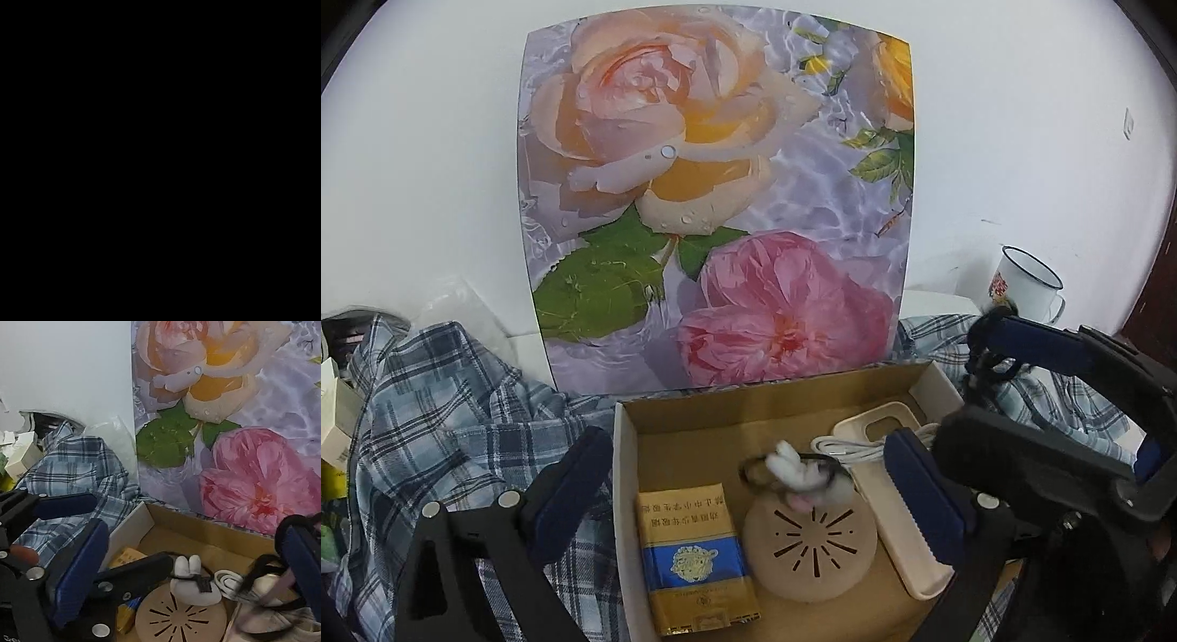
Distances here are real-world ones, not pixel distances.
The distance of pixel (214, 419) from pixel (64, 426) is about 34.7cm.
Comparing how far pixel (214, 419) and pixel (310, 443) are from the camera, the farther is pixel (214, 419).
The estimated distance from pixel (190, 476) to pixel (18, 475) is 33.9cm.
